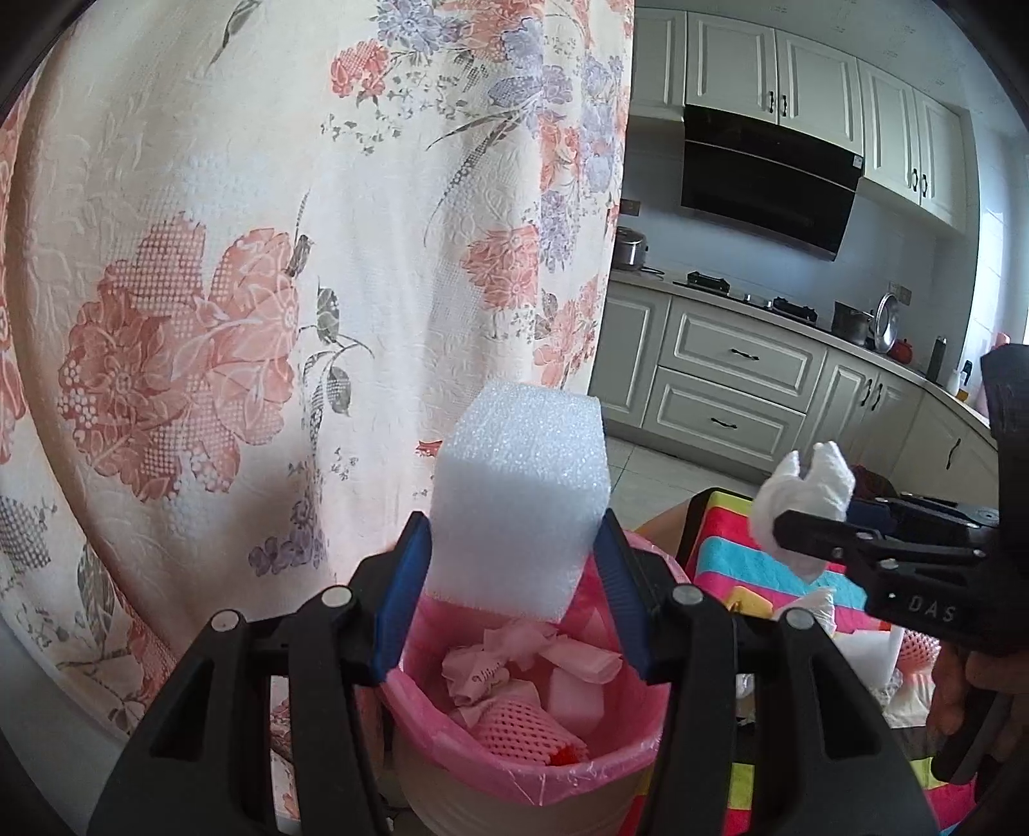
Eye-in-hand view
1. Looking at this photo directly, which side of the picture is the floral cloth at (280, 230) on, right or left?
left
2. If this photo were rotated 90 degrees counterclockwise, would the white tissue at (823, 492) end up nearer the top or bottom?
top
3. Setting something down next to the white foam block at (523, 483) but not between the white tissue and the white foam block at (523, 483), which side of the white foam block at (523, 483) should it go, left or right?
left
